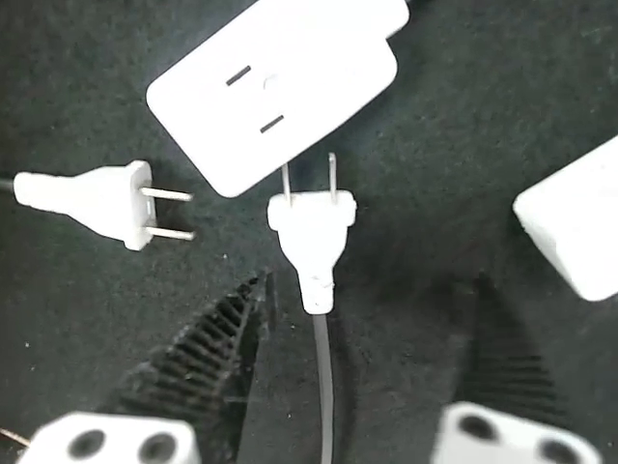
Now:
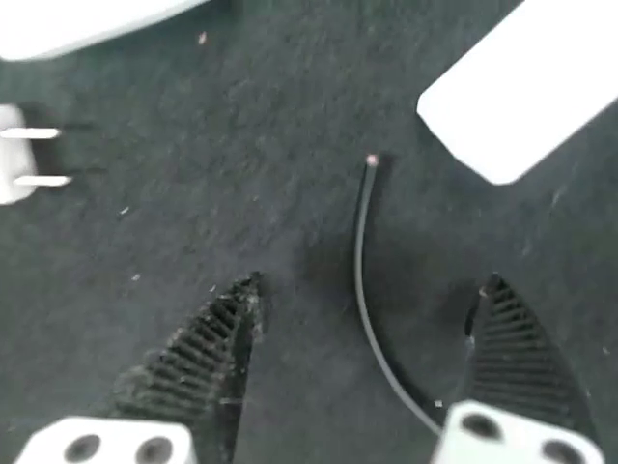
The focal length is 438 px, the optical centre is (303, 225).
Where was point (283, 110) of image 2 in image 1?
[389, 190]
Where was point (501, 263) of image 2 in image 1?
[559, 335]
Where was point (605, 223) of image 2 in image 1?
out of view
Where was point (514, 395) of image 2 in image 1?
on the gripper
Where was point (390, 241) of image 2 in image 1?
[463, 306]
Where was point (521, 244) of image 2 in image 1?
[580, 321]
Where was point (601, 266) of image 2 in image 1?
out of view
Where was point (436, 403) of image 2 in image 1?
hidden
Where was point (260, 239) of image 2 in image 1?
[345, 292]
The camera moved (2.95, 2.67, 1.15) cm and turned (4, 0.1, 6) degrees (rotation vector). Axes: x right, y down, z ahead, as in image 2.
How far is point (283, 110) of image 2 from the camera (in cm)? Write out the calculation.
In image 1: (389, 190)
Lens distortion: small
With the camera's turn undone = (389, 190) rotated by (-4, -0.1, -6) degrees = (385, 212)
Shift in x = 385 - 283 = 102 px
Pixels from centre = 385 - 303 = 82 px
Depth = (focal length · move right - pixels from centre · move ahead) / shift = (438 · 2.95 - 82 · 1.15) / 102 = (1292.1 - 94.3) / 102 = 1197.8 / 102 = 11.7 cm
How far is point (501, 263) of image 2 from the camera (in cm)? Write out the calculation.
In image 1: (559, 335)
Lens distortion: small
With the camera's turn undone = (559, 335) rotated by (-4, -0.1, -6) degrees = (574, 340)
Shift in y = 340 - 263 = 77 px
Pixels from centre = 340 - 225 = 115 px
Depth = (focal length · move down - pixels from centre · move ahead) / shift = (438 · 2.67 - 115 · 1.15) / 77 = (1169.46 - 132.25) / 77 = 1037.21 / 77 = 13.5 cm
